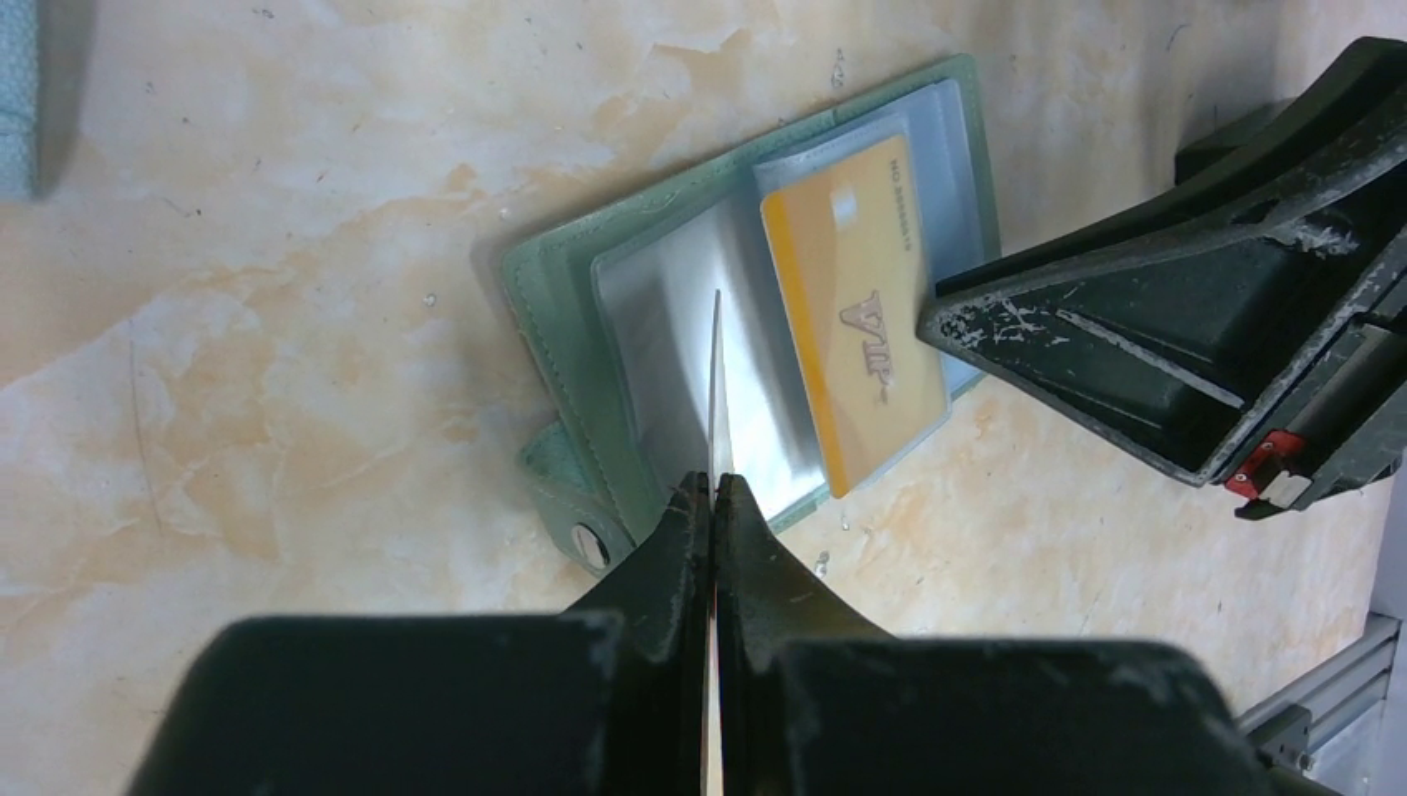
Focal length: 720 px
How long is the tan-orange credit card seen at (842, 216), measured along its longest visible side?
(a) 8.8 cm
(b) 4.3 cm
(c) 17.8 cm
a
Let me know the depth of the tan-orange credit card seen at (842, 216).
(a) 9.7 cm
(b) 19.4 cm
b
